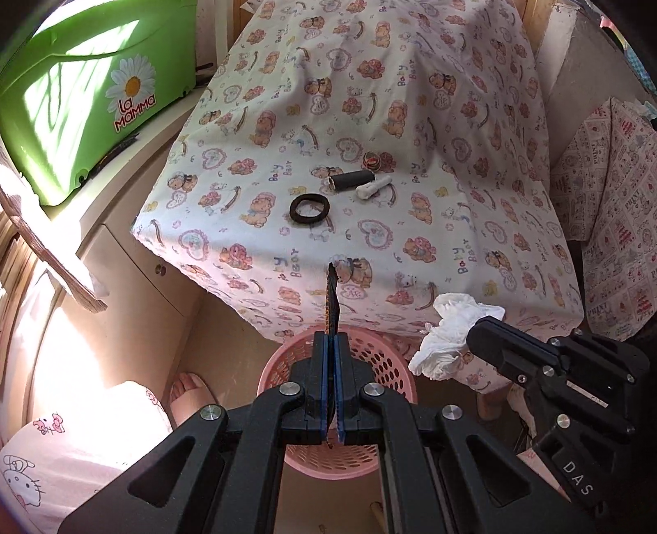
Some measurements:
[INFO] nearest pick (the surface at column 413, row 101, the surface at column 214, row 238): The surface at column 214, row 238
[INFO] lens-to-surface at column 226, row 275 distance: 23.9 centimeters
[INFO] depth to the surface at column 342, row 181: 24.8 centimeters
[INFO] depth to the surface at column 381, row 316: 26.8 centimeters
